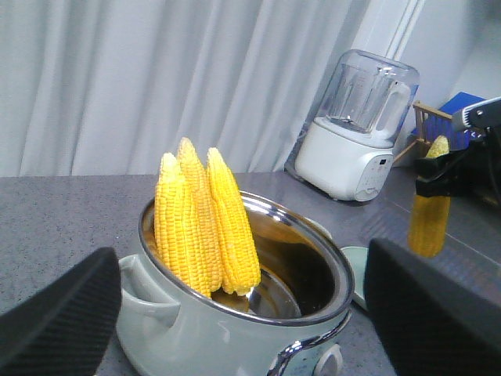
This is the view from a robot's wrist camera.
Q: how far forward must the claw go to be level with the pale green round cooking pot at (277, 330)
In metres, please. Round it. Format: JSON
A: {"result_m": 0.14}
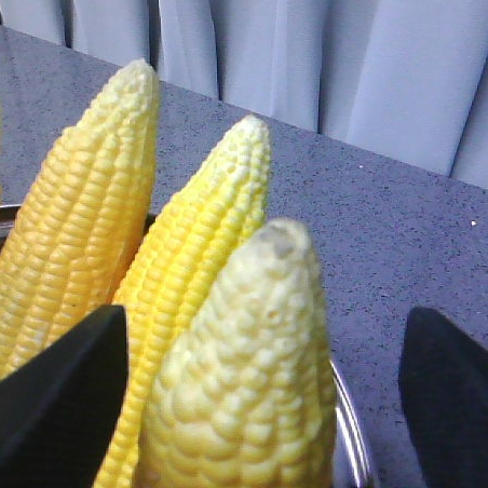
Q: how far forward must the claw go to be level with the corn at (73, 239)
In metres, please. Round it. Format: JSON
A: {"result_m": 0.06}
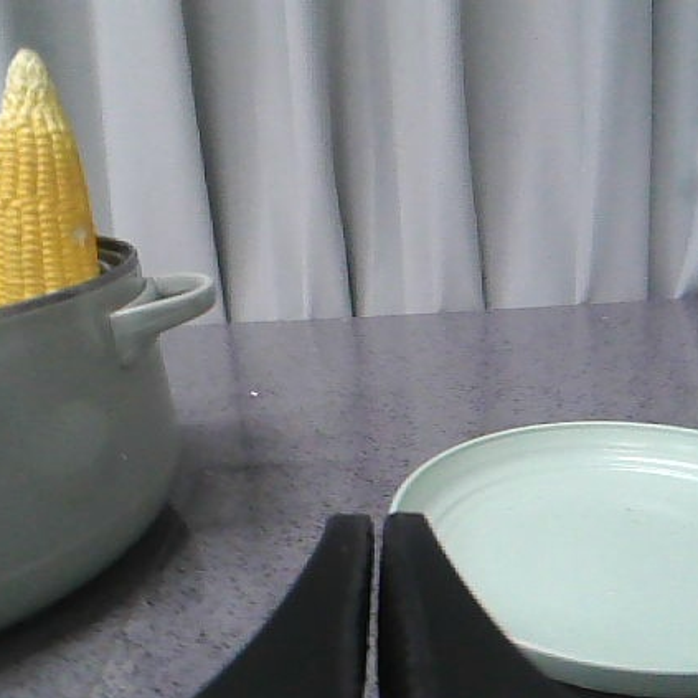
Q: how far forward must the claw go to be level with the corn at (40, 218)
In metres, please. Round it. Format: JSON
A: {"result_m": 0.27}
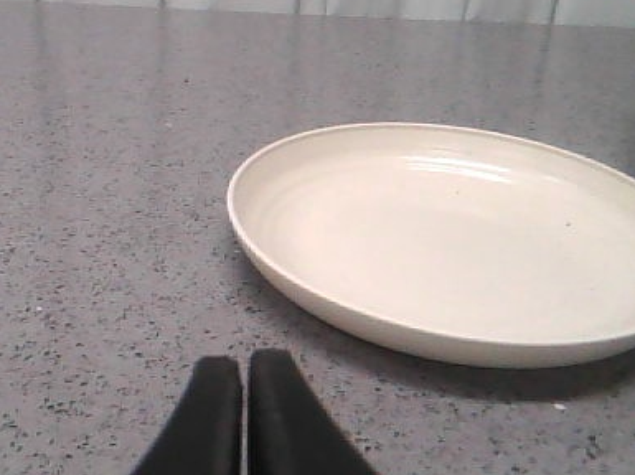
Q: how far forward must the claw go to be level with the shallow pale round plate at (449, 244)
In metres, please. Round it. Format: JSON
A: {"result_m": 0.23}
